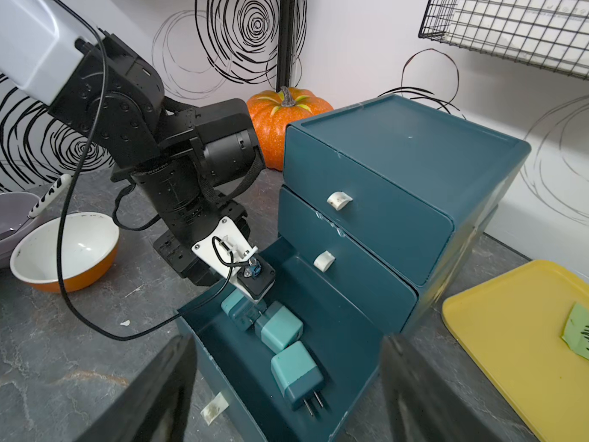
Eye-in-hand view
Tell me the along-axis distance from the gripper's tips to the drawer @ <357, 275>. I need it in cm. 16.2cm
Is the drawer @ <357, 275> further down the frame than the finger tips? No
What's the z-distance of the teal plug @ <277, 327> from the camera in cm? 33.6cm
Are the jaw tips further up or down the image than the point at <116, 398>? Up
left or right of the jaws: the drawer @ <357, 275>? Right
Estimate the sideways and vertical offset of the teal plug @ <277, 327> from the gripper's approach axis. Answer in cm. Left: 1.4cm, then down: 20.2cm
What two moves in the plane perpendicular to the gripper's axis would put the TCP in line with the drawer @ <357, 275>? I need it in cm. Right: 7.0cm, then down: 12.1cm
